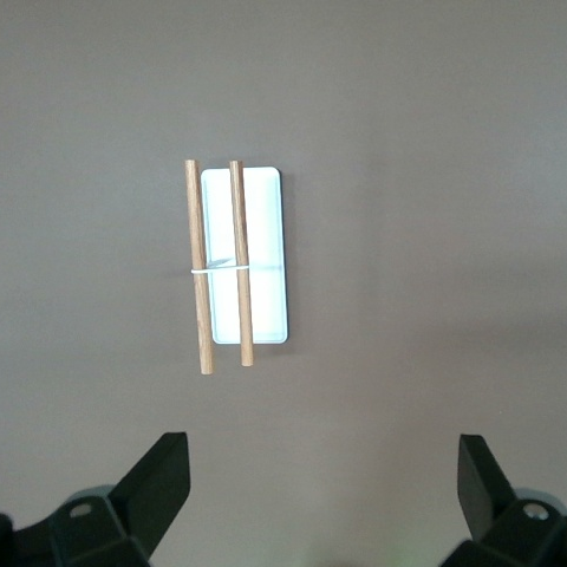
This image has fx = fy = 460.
Am I, at my fingertips, closer than 200 mm to the rack at (x=246, y=254)?
A: No B: Yes
A: No
